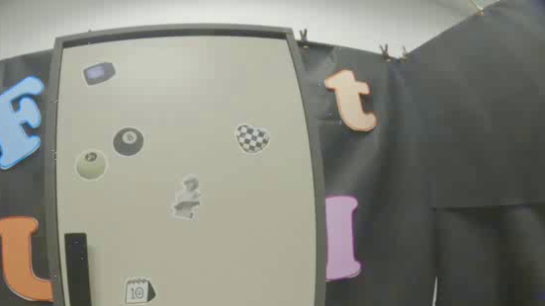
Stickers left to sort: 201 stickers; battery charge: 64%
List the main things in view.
A pale panel with a dark frame, several stickers, a black handle-like bar, large colourful letters, dark sheeting and small clips.
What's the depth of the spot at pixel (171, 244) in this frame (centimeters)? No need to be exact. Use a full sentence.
Along the camera's viewing axis, the spot at pixel (171, 244) is 38 centimetres out.
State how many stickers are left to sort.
201 stickers
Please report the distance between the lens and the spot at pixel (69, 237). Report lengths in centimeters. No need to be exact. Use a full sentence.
In camera coordinates, the spot at pixel (69, 237) has a depth of 34 centimetres.
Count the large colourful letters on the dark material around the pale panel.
Four letters
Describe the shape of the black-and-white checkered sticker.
It is heart-shaped.
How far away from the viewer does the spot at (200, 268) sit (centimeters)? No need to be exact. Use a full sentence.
From the viewpoint of this photo, the spot at (200, 268) is 38 centimetres away.
